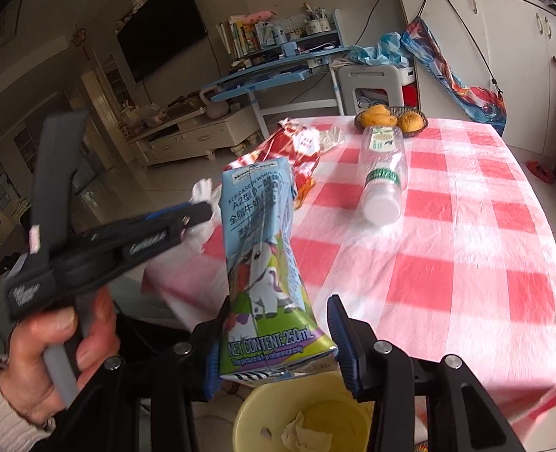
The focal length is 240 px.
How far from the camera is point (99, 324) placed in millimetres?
111

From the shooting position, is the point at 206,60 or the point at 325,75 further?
the point at 206,60

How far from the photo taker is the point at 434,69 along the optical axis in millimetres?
767

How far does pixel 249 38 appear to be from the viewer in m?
1.212

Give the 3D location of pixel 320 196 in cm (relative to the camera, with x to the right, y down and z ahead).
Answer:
(5.4, -3.8, 30.7)

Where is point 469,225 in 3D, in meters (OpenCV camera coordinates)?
(0.199, -0.005, 0.195)

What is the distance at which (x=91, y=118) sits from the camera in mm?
3030

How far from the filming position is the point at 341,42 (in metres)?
1.029

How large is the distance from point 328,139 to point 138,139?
247.2cm

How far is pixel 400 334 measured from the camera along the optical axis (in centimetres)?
14.7

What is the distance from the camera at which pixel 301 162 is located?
1.025 feet

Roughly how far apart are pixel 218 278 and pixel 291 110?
1442mm

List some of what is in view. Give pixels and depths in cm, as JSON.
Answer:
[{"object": "milk carton", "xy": [263, 270], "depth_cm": 9.4}, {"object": "wadded tissue", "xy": [306, 439], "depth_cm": 34.7}, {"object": "yellow bin", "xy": [251, 436], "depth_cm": 27.1}]

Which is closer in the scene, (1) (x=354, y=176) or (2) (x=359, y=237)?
(2) (x=359, y=237)

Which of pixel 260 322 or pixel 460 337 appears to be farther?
pixel 460 337

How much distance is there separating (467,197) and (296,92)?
1535 millimetres

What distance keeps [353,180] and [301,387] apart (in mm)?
337

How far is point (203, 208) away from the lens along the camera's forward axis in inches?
7.90
